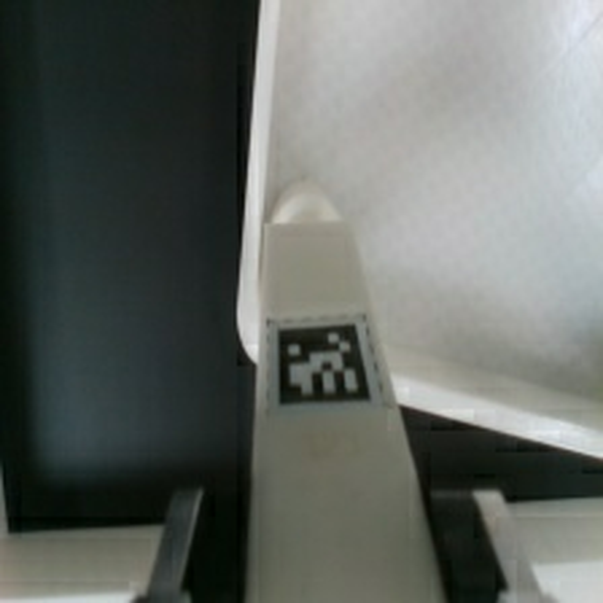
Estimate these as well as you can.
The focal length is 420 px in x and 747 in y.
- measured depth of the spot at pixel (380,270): 19.1 cm
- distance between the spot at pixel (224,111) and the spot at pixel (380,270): 7.9 cm
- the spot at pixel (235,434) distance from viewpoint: 20.2 cm
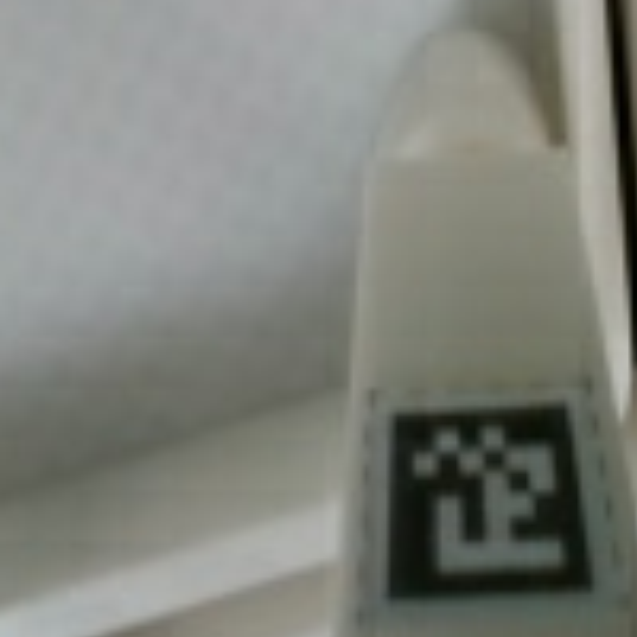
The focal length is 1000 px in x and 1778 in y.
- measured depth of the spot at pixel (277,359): 20.7 cm
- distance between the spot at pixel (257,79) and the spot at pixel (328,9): 1.6 cm
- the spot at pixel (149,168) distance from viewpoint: 20.1 cm
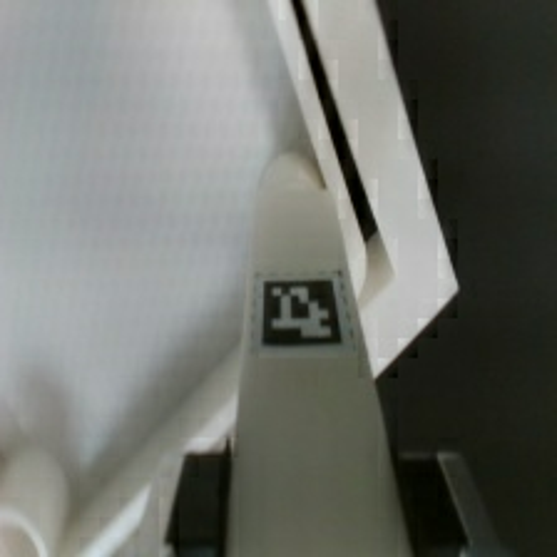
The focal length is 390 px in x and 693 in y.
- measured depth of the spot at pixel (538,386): 21.4 cm
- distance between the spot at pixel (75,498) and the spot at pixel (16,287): 7.4 cm
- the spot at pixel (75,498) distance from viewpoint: 22.0 cm
